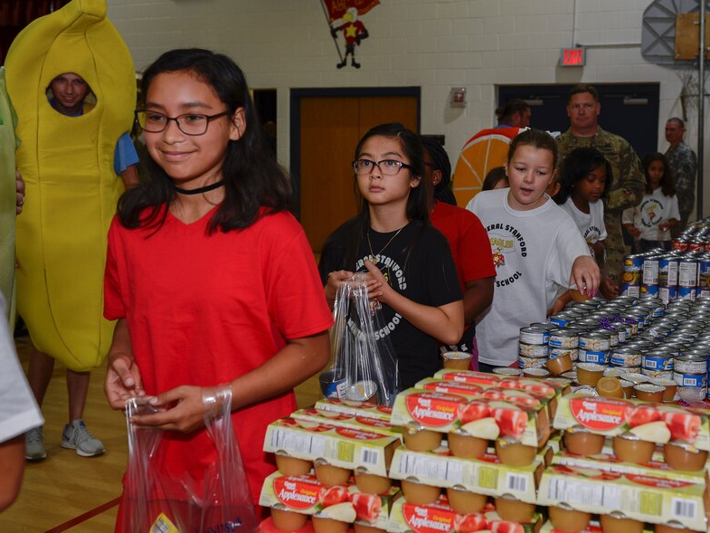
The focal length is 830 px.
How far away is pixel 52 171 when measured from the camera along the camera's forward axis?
3.44 metres

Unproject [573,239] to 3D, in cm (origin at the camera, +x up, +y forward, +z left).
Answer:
(9, 288, -76)

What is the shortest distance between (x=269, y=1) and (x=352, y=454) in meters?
9.42

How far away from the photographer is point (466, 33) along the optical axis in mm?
9047

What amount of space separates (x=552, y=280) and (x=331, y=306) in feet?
3.58

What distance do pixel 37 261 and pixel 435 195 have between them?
1692mm

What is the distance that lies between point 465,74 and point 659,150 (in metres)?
2.22

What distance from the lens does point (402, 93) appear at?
31.2 feet

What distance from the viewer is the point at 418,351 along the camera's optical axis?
6.94ft

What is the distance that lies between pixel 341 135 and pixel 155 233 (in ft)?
28.5

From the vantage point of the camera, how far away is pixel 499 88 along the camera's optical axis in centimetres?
904

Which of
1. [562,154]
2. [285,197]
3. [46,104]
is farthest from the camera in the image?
[562,154]

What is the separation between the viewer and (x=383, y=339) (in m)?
2.04

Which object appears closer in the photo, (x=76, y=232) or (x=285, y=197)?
(x=285, y=197)

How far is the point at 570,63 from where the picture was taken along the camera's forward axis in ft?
27.9

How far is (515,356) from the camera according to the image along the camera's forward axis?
115 inches

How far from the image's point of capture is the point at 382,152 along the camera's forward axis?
2.15m

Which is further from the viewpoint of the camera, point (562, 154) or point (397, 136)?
point (562, 154)

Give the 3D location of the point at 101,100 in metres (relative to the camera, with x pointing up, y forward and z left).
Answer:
(0.70, 3.52, 1.07)

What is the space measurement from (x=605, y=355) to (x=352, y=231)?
2.44 ft

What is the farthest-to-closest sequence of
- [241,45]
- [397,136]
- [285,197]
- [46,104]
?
[241,45]
[46,104]
[397,136]
[285,197]

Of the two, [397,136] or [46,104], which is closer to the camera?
[397,136]

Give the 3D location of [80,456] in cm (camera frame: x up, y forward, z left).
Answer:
(-85, 370, 123)
